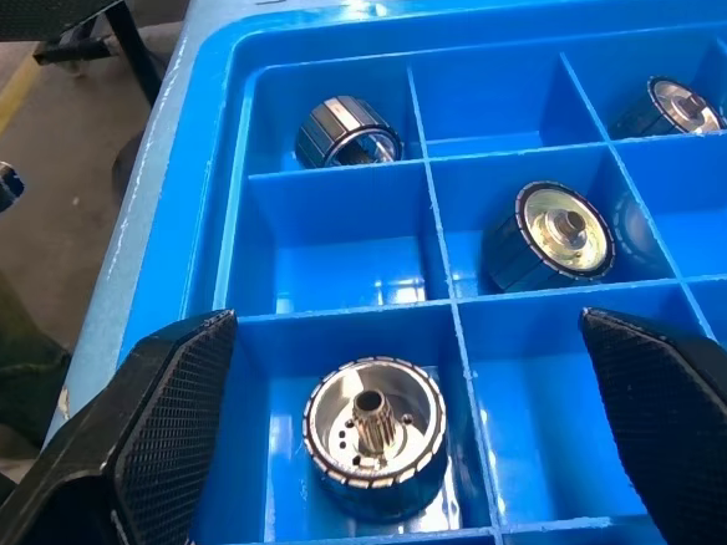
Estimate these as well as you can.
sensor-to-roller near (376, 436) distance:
12 cm.
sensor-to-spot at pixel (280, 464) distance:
14 cm.
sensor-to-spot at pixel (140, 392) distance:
7 cm.
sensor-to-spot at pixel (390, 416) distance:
12 cm.
